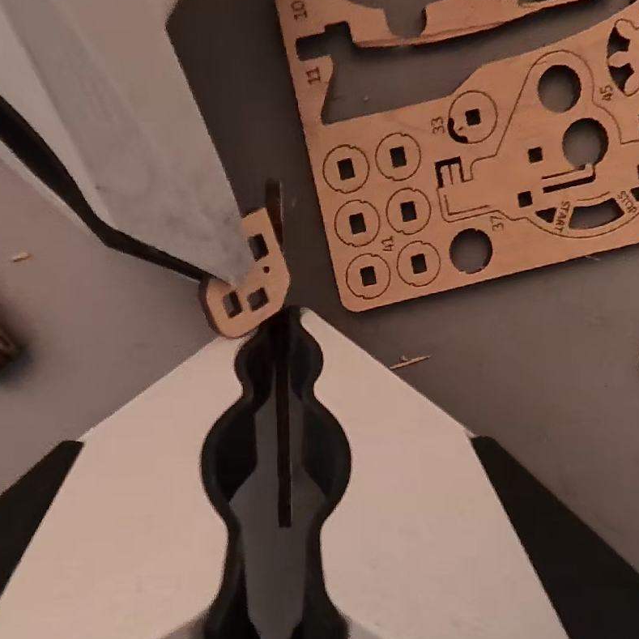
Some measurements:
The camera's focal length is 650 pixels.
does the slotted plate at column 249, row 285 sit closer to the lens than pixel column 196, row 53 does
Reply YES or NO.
YES

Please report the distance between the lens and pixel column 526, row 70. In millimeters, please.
about 154 millimeters

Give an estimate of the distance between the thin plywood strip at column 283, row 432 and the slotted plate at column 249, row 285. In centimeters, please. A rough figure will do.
about 5 centimeters

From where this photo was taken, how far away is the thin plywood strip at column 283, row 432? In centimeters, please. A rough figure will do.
about 15 centimeters

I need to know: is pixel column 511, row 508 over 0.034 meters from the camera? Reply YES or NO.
YES

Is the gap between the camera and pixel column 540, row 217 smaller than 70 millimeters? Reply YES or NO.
NO

